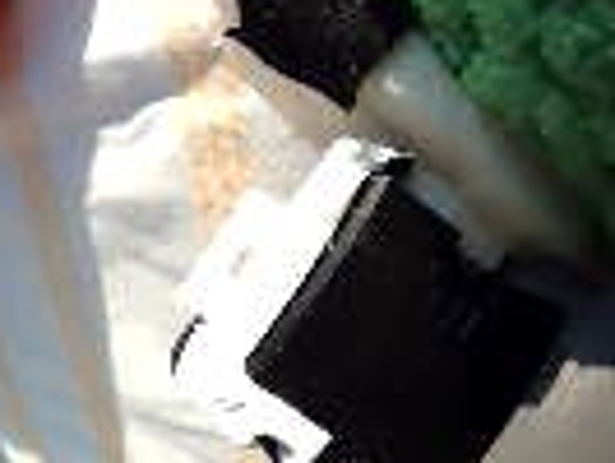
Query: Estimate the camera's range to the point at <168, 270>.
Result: 8.9cm
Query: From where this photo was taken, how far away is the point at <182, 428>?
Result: 10.4cm
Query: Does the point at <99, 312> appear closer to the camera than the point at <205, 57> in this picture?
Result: nope
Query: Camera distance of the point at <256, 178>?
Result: 8.0cm
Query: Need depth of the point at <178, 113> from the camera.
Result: 7.7cm
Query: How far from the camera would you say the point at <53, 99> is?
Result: 7.8cm
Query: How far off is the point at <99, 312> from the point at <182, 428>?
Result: 4.9cm
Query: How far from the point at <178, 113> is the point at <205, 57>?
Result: 1.5cm
